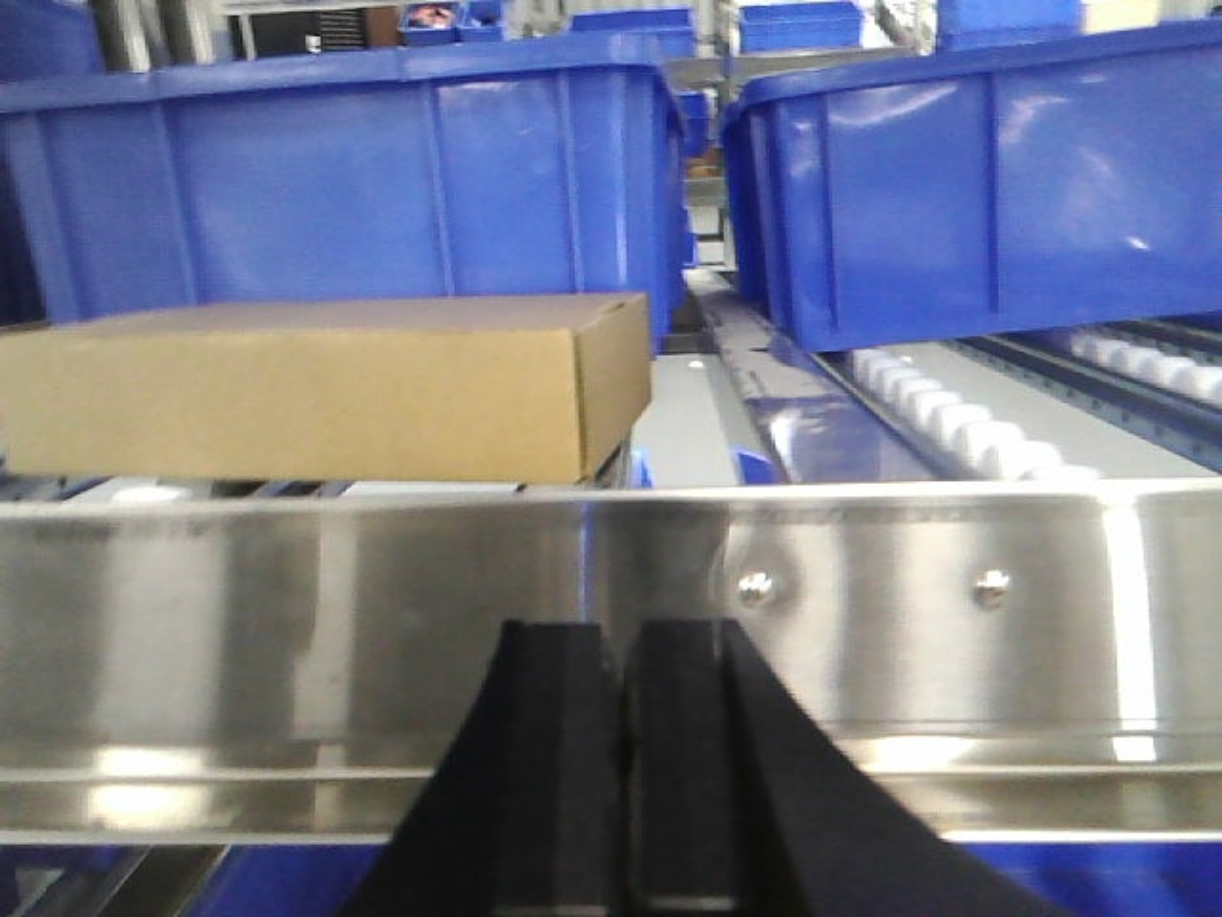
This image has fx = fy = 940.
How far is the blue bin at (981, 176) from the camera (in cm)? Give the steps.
Actual size ≈ 16.9 cm
Endpoints: (969, 52), (997, 332)
Size in pixels = √((997 − 969)² + (332 − 52)²) = 281 px
Depth = focal length × actual size / size in pixels = 940 × 16.9 / 281 = 56.5 cm
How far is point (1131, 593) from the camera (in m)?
0.23
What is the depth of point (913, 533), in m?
0.24
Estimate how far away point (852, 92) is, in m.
0.57
